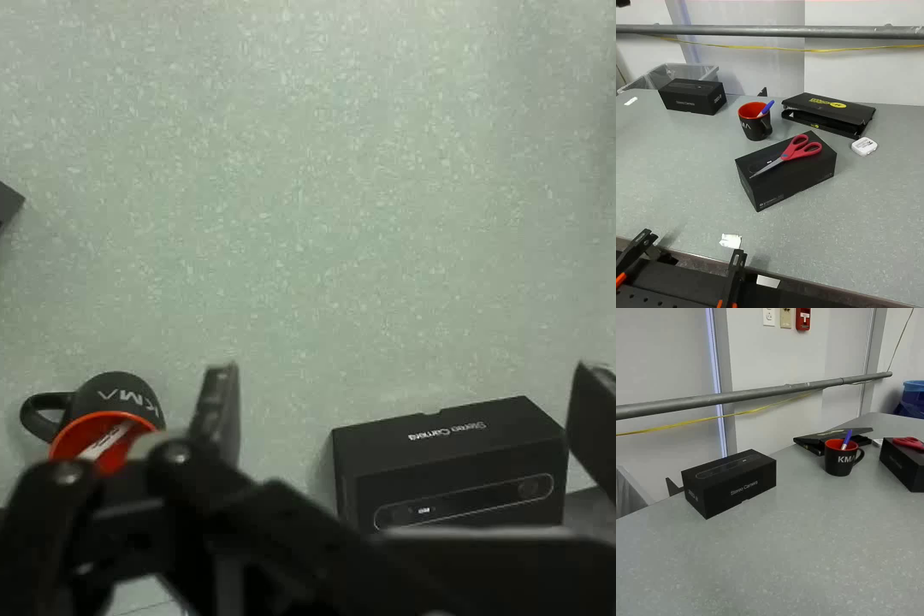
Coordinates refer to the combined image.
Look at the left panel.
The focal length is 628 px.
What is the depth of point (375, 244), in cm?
54.2
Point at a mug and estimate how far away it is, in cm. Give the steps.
Pixel: (113, 396)
Opposite edges: (46, 442), (159, 405)
Size in the image = √((159 − 46)² + (442 − 405)²) = 119 px
Actual size ≈ 8.6 cm
Distance from the camera = focal length × actual size ÷ size in the image = 628 × 8.6 ÷ 119 = 45.4 cm
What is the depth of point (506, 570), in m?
0.089
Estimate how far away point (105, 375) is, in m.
0.526
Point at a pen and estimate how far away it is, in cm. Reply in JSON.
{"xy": [107, 438], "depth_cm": 49.9}
